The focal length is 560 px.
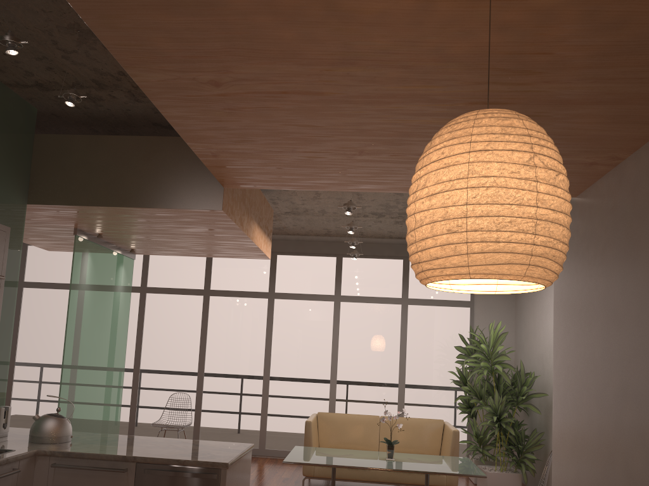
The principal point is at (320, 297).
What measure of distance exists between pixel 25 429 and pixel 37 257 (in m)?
5.65

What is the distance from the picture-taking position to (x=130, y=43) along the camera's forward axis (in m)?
2.29

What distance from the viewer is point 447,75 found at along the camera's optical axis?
2.41 meters

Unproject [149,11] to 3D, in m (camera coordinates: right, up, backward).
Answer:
(-0.63, 1.06, -2.07)

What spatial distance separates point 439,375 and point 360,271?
1954mm

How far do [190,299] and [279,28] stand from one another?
22.8 ft

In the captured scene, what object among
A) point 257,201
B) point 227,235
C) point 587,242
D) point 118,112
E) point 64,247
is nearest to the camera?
point 587,242

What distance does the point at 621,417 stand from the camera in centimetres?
316

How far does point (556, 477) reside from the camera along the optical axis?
4182mm

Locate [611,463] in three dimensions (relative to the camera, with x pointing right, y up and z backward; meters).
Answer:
(1.70, -0.97, -3.26)

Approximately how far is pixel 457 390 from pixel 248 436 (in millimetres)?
3193

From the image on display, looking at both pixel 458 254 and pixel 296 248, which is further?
pixel 296 248

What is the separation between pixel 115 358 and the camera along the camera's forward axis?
20.1ft

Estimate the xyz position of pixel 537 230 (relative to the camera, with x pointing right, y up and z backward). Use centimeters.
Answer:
(49, 15, -127)

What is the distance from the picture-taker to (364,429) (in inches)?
278

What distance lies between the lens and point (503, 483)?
653 cm

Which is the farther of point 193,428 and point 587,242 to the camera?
point 193,428

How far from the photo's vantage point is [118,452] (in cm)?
346

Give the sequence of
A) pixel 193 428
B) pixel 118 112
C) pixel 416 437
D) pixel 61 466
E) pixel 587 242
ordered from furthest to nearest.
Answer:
1. pixel 193 428
2. pixel 416 437
3. pixel 118 112
4. pixel 587 242
5. pixel 61 466

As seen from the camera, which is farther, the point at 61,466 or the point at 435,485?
the point at 435,485

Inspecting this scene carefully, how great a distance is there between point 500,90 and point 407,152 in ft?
2.85

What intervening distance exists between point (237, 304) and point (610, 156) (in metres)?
6.25

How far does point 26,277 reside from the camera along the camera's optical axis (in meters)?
8.98
